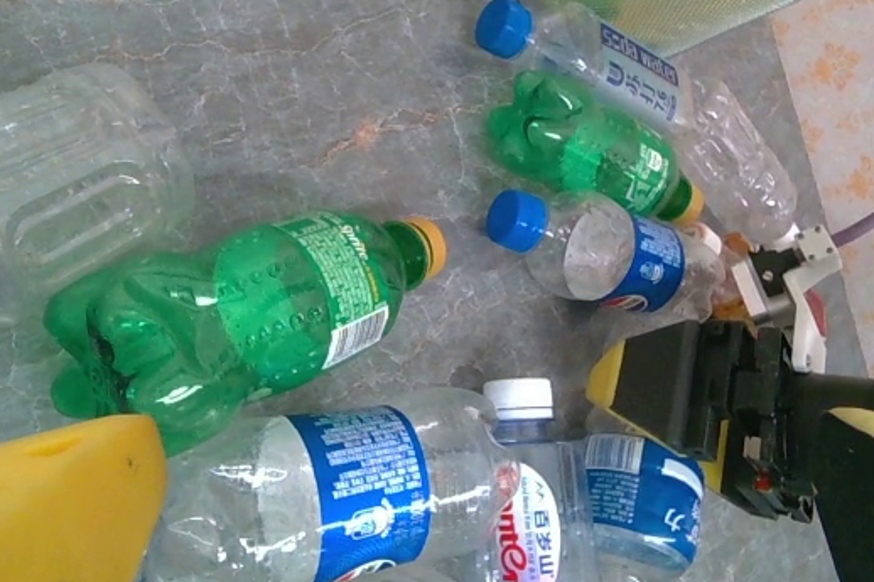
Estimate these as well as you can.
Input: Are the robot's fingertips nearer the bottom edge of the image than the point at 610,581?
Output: no
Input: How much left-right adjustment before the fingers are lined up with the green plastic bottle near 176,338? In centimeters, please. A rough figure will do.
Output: left: 9 cm
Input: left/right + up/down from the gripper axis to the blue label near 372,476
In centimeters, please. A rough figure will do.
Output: left: 4 cm, down: 11 cm
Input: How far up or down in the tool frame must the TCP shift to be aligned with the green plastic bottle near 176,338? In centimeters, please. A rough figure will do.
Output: down: 4 cm
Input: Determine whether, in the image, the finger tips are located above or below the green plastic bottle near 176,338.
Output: below
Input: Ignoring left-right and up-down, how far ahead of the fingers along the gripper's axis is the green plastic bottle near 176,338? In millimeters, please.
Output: 81 mm
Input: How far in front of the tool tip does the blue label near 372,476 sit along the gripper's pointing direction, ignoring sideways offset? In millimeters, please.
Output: 89 mm
